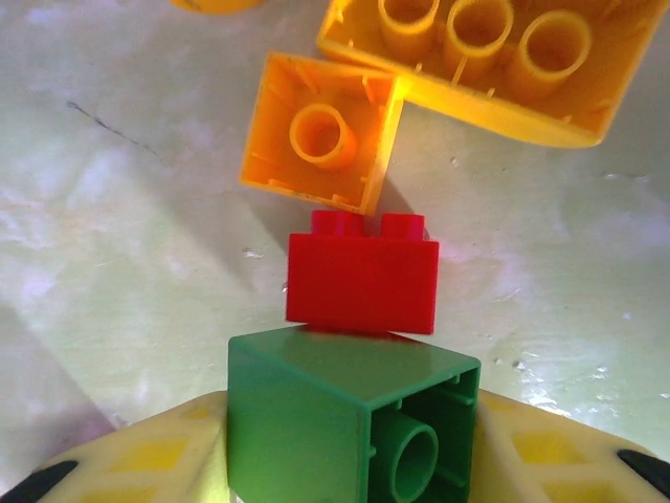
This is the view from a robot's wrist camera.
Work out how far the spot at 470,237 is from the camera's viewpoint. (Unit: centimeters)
10.9
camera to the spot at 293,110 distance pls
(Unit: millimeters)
102
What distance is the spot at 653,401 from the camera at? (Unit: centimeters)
10.2
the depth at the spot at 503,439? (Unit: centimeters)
6.8
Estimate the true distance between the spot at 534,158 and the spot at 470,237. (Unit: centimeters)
2.6
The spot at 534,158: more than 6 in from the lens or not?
Nope
